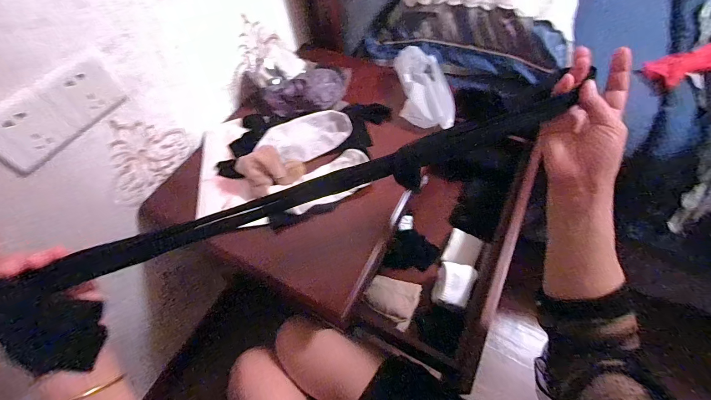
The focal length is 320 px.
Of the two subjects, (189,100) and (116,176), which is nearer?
(116,176)

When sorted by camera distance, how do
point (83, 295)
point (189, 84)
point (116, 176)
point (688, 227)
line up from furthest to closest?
point (189, 84) > point (688, 227) > point (116, 176) > point (83, 295)

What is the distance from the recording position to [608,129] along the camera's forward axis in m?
0.33

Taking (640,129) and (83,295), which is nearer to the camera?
(83,295)

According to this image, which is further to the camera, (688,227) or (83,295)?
(688,227)

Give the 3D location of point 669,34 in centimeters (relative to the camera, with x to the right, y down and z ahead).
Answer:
(71.4, -37.5, 72.3)

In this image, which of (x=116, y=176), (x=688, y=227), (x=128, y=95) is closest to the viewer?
(x=128, y=95)

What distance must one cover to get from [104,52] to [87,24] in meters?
0.04

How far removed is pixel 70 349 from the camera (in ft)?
0.94

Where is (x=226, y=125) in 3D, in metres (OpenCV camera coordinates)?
(-0.275, -0.157, 0.677)

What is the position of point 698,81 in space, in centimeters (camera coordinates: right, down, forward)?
(68.6, -23.7, 63.6)

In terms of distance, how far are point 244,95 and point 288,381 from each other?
1.971ft

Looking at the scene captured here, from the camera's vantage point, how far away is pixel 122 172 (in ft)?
1.84

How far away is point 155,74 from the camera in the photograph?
53.7 cm

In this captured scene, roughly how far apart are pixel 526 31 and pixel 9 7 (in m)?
0.82

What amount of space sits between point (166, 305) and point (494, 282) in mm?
731

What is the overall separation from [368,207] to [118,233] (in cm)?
46.5

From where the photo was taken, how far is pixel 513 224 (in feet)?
1.89

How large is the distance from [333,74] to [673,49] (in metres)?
0.77

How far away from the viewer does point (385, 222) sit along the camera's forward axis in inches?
23.46

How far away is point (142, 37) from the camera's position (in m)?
0.50

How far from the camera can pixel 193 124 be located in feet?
2.68

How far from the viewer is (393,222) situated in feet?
1.95
